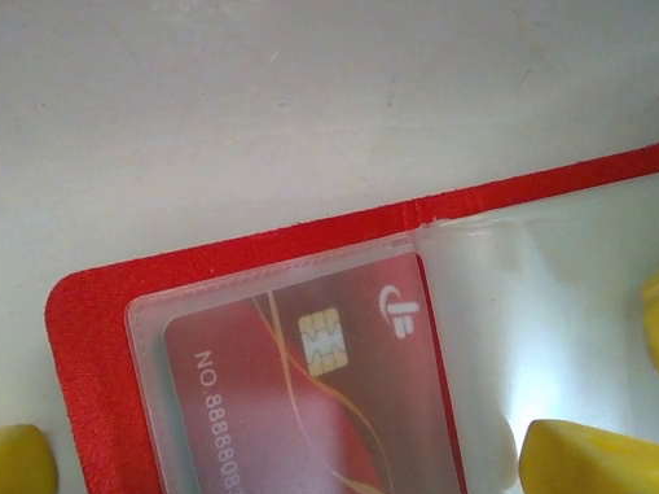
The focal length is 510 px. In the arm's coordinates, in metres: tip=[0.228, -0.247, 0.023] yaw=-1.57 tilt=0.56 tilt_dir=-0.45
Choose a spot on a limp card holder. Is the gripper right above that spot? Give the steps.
Limp card holder: at (91, 389)
Where the gripper would land: (279, 448)
Offset right in the picture ≈ -0.032 m
Offset up in the picture ≈ 0.015 m
Picture right, in the arm's axes = (cos(yaw), sin(yaw)) = (cos(-1.57), sin(-1.57)) = (0.001, -1.000)
Picture up, in the arm's axes = (-sin(yaw), cos(yaw)) = (1.000, 0.001)
Move = offset right × picture right + offset up × picture up = -0.032 × (0.001, -1.000) + 0.015 × (1.000, 0.001) = (0.015, 0.032) m
Target = tip + move = (0.228, -0.247) + (0.015, 0.032) = (0.243, -0.215) m
Length of the move = √(0.015² + 0.032²) = 0.035 m
Lined up (within 0.02 m)? 0.035 ≥ 0.02, so no
